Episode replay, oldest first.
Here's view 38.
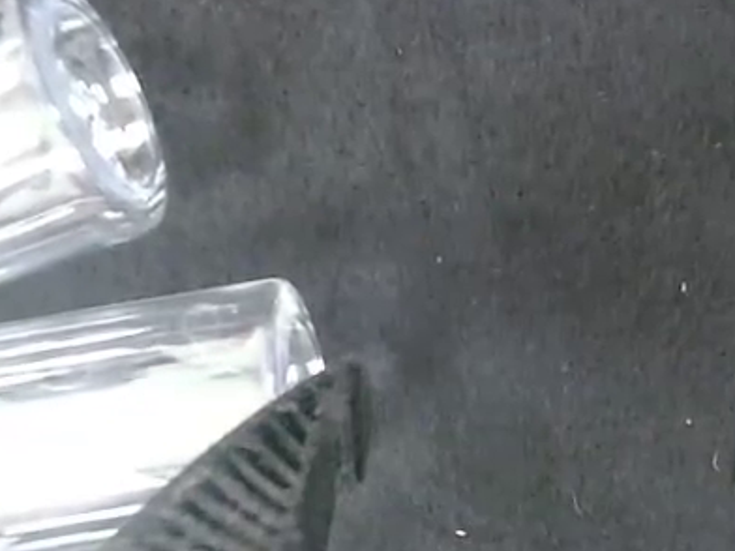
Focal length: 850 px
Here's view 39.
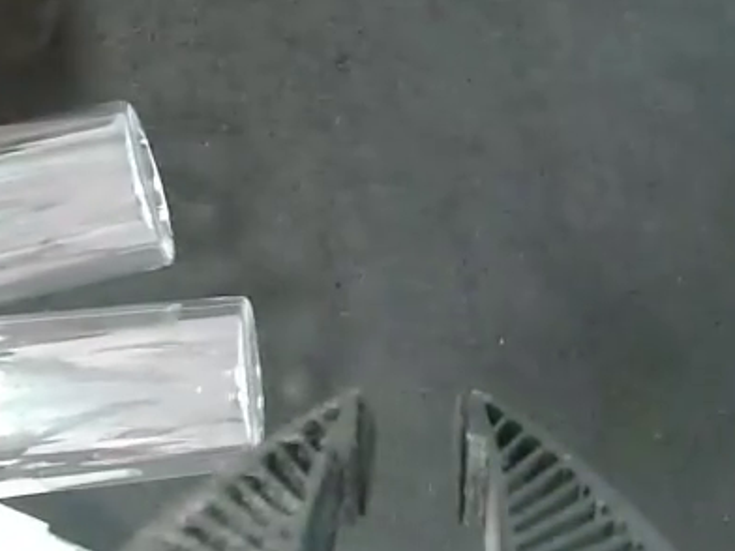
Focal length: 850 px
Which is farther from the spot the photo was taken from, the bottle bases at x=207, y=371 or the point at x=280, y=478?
the bottle bases at x=207, y=371
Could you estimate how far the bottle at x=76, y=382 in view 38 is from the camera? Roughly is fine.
roughly 15 centimetres
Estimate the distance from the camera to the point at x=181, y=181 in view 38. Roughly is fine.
roughly 16 centimetres
